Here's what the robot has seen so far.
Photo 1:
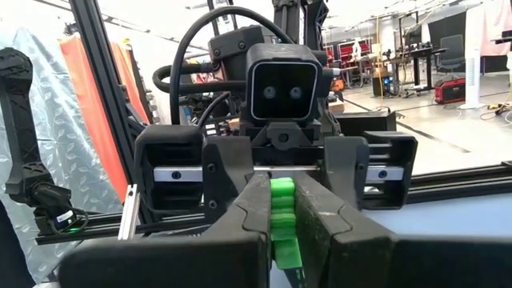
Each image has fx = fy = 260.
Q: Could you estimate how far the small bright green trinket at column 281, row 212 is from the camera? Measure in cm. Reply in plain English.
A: Maybe 9.5 cm.
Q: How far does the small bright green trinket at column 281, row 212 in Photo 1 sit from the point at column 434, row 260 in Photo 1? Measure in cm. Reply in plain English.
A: That's roughly 6.3 cm.
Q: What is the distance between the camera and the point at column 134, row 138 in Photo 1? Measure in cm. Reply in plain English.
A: Estimated at 48.5 cm.
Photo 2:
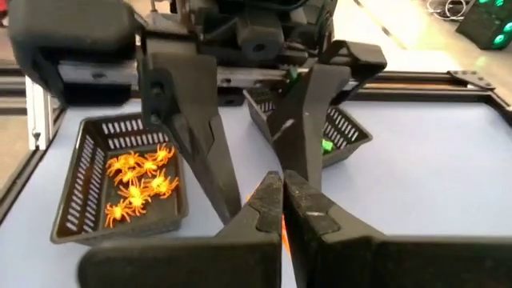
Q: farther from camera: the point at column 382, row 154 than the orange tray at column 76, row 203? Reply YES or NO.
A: YES.
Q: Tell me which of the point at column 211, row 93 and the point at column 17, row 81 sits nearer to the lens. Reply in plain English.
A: It looks like the point at column 211, row 93 is nearer.
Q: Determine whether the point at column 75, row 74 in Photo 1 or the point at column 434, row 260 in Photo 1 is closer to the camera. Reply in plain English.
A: Closer: the point at column 434, row 260 in Photo 1
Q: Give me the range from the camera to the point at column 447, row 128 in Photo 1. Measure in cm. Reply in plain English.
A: About 321.5 cm.
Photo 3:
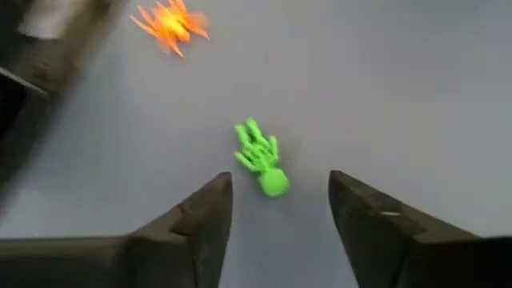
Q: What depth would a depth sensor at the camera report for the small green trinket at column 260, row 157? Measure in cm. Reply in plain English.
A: Looks like 12.0 cm.
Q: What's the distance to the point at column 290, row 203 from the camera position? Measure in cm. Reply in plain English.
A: Around 12.3 cm.
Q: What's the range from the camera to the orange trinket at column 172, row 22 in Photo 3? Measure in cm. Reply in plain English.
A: I'd say 13.8 cm.
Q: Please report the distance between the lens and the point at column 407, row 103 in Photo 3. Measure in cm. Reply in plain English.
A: Roughly 13.7 cm from the viewpoint.
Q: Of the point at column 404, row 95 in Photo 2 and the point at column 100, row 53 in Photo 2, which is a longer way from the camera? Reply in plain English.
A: The point at column 404, row 95 in Photo 2 is further.
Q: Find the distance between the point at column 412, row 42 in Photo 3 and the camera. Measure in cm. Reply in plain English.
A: The point at column 412, row 42 in Photo 3 sits about 14.5 cm away.
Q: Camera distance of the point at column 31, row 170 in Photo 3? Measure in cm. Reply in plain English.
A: Close to 12.2 cm.
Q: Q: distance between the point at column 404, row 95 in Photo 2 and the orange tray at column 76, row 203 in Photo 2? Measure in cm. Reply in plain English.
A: Best guess: 50.4 cm.
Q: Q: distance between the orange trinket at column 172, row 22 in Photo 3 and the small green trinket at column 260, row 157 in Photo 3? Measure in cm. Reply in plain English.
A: Just about 8.6 cm.
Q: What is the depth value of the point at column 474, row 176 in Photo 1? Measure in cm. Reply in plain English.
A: It's roughly 46.4 cm from the lens.
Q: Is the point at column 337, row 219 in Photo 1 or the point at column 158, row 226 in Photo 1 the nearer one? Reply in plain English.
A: The point at column 337, row 219 in Photo 1, it seems.
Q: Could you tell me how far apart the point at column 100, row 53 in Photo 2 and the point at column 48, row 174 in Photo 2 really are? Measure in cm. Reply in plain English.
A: Somewhere around 29.0 cm.
